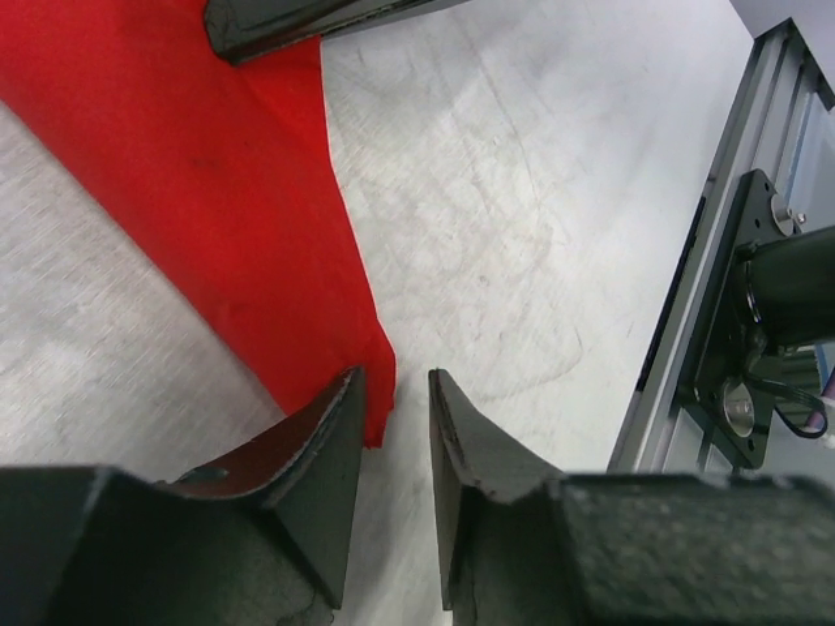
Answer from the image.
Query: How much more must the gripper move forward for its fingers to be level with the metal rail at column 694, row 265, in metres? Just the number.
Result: 0.124
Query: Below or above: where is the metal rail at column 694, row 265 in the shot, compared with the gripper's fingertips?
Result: above
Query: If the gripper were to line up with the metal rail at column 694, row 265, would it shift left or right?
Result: right
